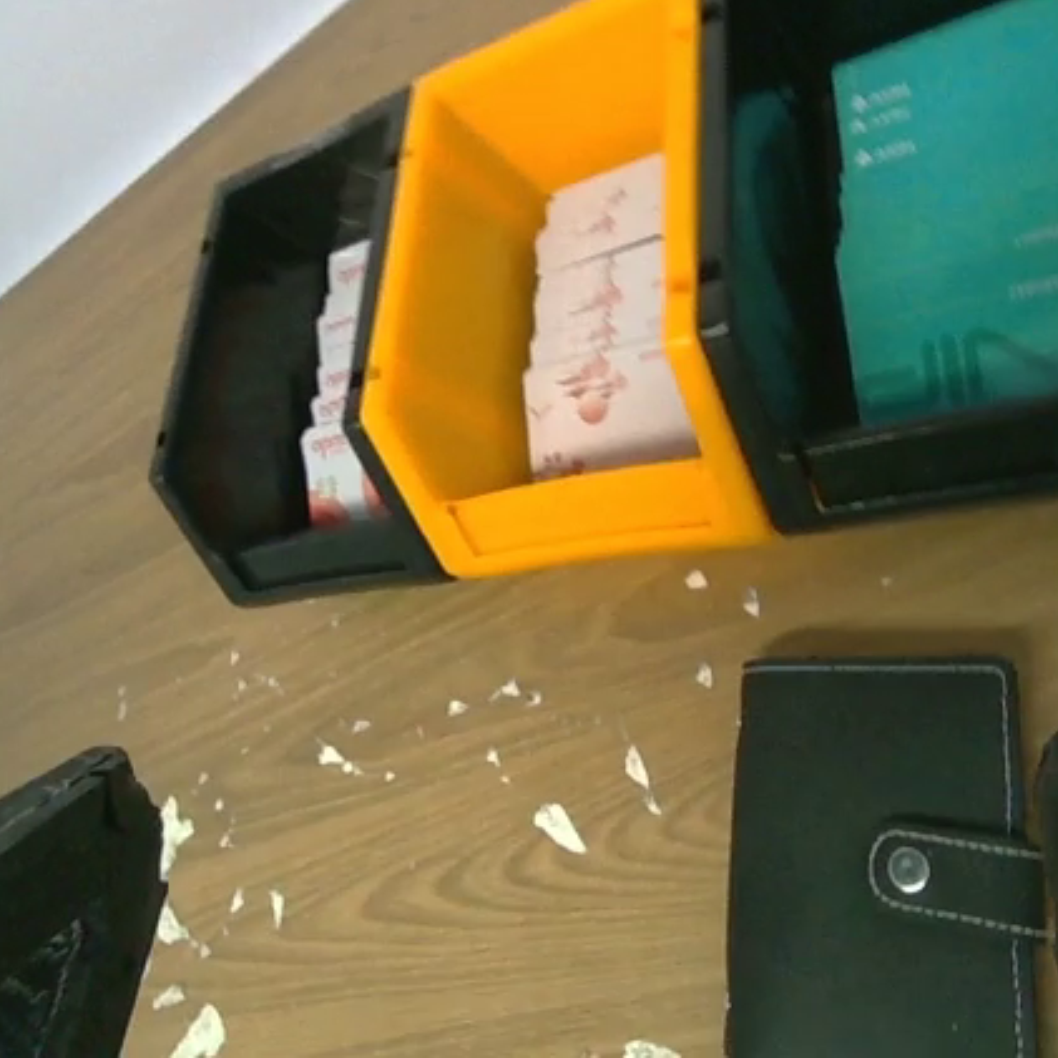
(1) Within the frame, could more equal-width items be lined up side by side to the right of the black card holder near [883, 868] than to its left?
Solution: no
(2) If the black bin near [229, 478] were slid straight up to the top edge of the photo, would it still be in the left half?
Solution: yes
